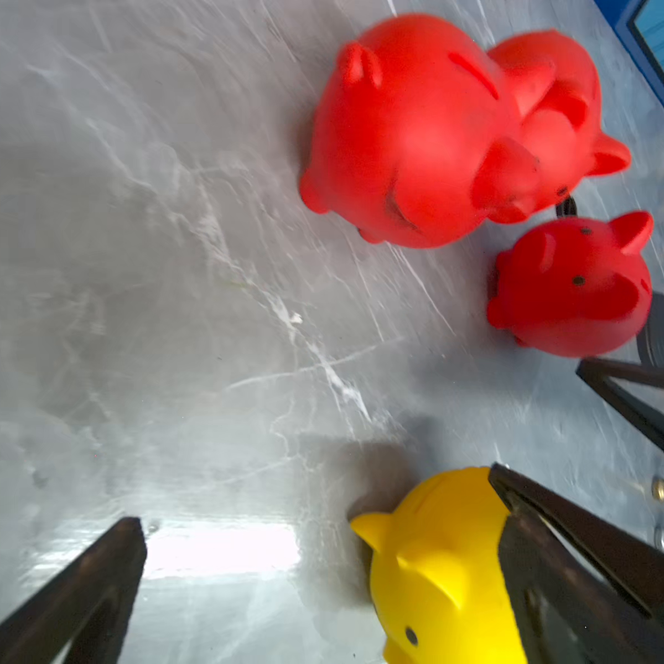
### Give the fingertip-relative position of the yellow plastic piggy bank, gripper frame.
right: 5.4 cm, then down: 9.8 cm, then forward: 4.3 cm

